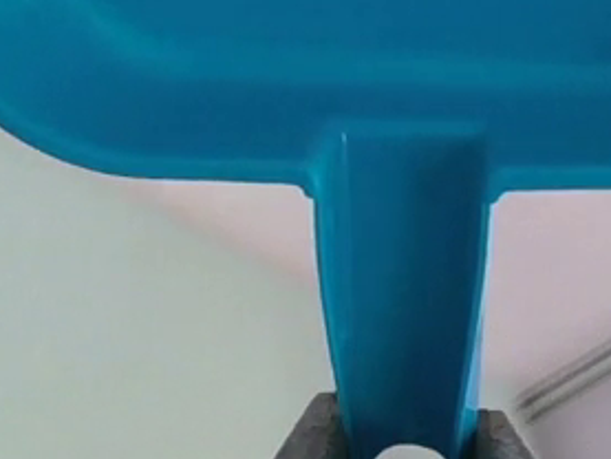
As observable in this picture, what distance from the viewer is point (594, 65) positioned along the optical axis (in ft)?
0.38

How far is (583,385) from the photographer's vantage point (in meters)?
1.11

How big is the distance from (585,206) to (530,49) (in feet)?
2.70

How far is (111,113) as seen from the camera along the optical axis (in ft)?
0.39

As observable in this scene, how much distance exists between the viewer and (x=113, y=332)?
26.74 inches

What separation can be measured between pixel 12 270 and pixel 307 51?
0.56 metres

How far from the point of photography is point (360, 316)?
0.12 m

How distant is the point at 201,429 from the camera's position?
0.68 meters

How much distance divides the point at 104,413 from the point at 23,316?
8.0 cm

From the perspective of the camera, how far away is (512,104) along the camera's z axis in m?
0.11

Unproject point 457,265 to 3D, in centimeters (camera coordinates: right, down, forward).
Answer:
(1.8, 0.4, 11.3)

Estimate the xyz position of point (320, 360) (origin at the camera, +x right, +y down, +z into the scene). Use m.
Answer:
(0.016, 0.117, 0.838)

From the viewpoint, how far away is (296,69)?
0.400 ft

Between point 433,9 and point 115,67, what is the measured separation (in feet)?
0.13

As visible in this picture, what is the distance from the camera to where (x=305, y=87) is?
0.12m

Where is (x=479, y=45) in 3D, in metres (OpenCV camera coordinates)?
(0.022, -0.023, 0.118)

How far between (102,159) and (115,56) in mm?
19
